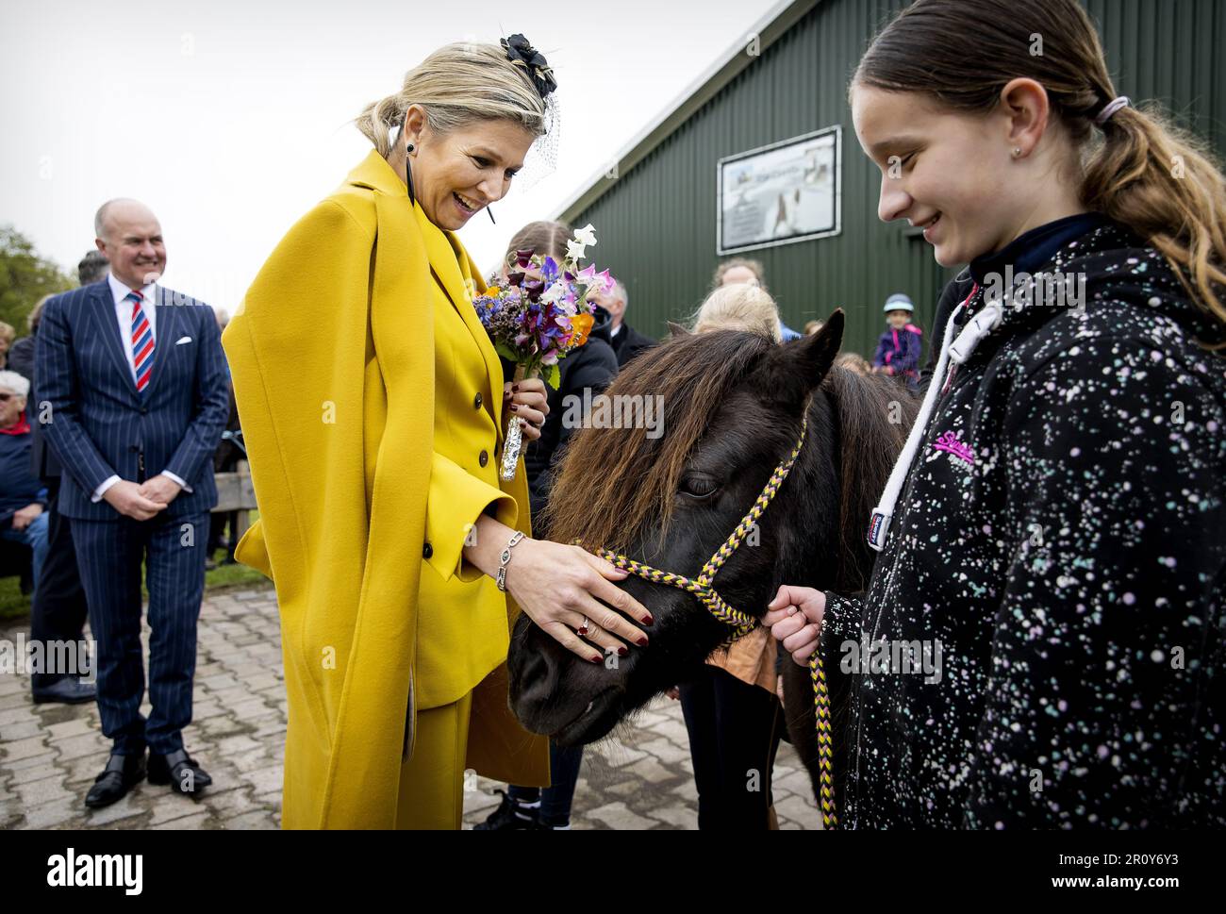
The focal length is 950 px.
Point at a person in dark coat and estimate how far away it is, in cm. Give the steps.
Location: (539, 481)
Edge pixels: (535, 829), (569, 231)
Size in the image = sqrt((569 - 535)**2 + (829 - 231)**2) = 599 px
True size ~ 157.7 cm
Depth = focal length * true size / size in the image = 950 * 157.7 / 599 = 250.1 cm
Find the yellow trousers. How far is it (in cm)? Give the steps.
Location: (436, 770)
Edge pixels: (422, 828), (453, 702)
Size in the image = sqrt((453 - 422)**2 + (828 - 702)**2) = 130 px
True size ~ 19.9 cm
Depth = focal length * true size / size in the image = 950 * 19.9 / 130 = 145.4 cm
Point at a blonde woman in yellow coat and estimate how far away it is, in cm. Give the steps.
Location: (401, 465)
Edge pixels: (401, 827), (432, 54)
Size in the image = sqrt((432 - 401)**2 + (827 - 54)**2) = 774 px
True size ~ 109.2 cm
Depth = focal length * true size / size in the image = 950 * 109.2 / 774 = 134.0 cm
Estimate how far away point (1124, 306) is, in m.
0.897
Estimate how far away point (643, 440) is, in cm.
140.4
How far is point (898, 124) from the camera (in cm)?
103.9
